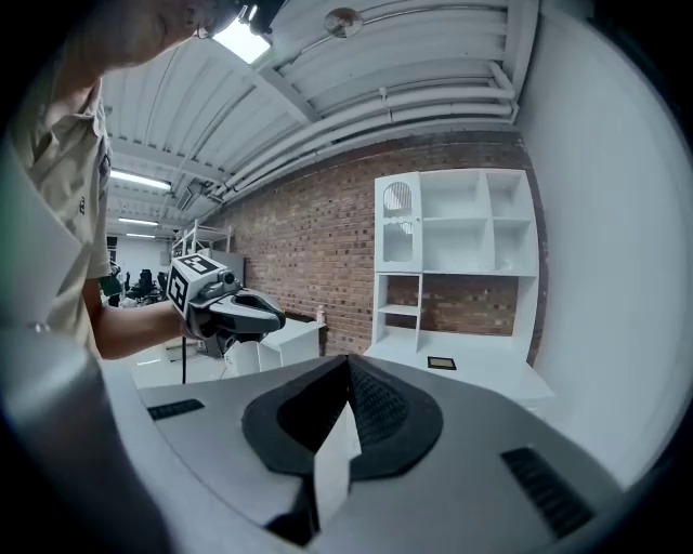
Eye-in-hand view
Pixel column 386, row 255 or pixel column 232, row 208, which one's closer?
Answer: Pixel column 386, row 255.
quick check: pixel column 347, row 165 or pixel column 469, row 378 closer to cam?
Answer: Pixel column 469, row 378.
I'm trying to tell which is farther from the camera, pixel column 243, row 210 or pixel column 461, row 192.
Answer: Pixel column 243, row 210.
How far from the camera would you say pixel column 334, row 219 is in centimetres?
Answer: ~157 cm.
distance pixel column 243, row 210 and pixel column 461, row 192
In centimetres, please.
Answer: ~298 cm.
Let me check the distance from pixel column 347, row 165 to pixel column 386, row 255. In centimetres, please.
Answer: ~115 cm.
